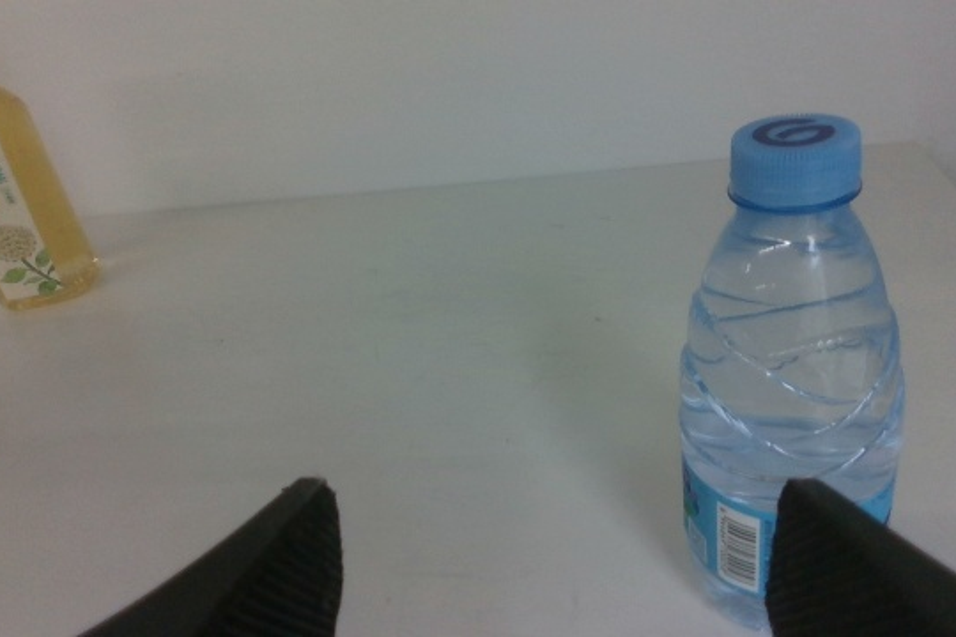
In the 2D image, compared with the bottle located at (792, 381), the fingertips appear lower.
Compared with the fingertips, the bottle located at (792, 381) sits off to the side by 6.4 cm to the right.
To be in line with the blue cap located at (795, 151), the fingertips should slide 5.8 cm to the right.
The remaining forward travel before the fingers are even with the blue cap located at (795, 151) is 8.8 cm.
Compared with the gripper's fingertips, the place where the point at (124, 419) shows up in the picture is higher.
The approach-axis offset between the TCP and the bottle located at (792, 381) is 8.8 cm.
